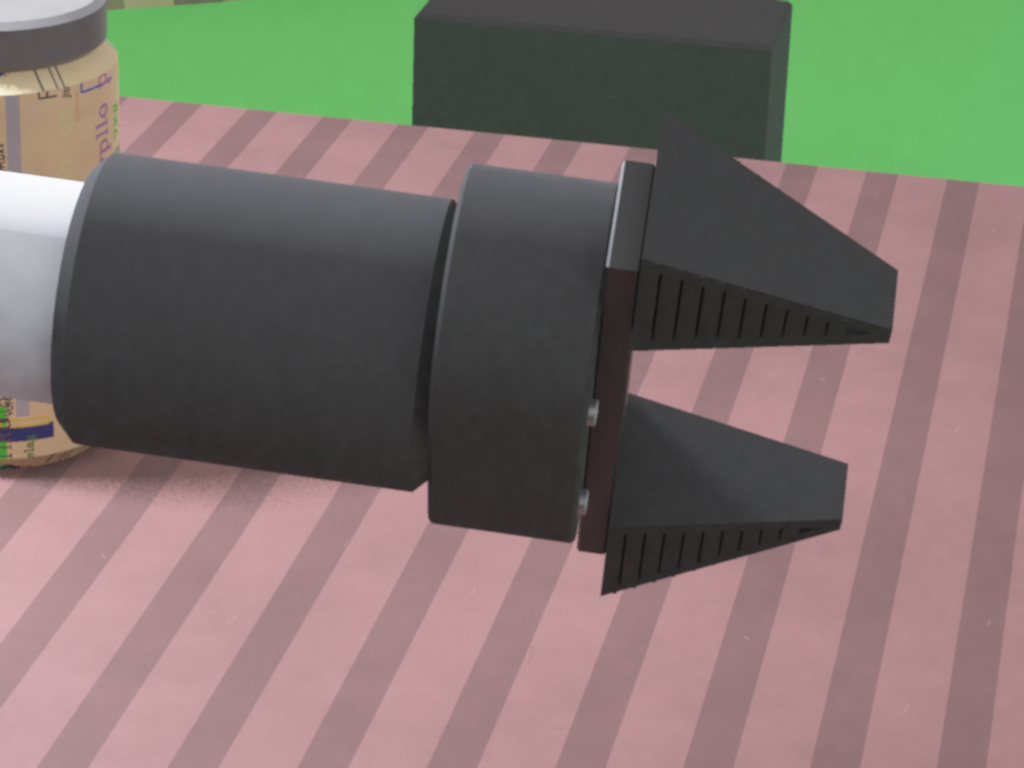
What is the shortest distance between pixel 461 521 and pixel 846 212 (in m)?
0.592

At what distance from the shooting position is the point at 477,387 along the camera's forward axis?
0.541 m

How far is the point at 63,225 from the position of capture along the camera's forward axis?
56.3 centimetres

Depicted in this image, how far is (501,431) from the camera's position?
54.9 cm

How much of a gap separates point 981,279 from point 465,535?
11.14 inches

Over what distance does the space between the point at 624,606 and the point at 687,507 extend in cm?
25.7

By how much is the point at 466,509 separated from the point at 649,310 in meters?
0.069

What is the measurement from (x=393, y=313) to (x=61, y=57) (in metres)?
0.353

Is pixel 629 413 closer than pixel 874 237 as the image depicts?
Yes

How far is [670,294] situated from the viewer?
523mm

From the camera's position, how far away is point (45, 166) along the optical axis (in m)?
0.882

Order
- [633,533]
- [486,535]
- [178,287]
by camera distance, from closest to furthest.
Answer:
[178,287] → [633,533] → [486,535]

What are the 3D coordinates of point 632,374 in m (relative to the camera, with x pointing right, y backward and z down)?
(0.040, -1.003, -0.003)

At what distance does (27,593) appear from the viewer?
2.783ft

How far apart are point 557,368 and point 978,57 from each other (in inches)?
152.42

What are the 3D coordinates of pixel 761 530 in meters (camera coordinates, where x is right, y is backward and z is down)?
(0.050, -0.608, 0.029)

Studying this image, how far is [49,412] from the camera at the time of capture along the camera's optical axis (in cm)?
91.2

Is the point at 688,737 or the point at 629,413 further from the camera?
the point at 688,737

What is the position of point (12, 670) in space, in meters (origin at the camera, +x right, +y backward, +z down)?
(-0.132, -0.808, 0.076)

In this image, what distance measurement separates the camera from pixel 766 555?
0.885 meters

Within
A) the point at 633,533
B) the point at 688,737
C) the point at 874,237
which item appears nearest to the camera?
the point at 633,533

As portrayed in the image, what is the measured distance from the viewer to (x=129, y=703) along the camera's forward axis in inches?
31.28
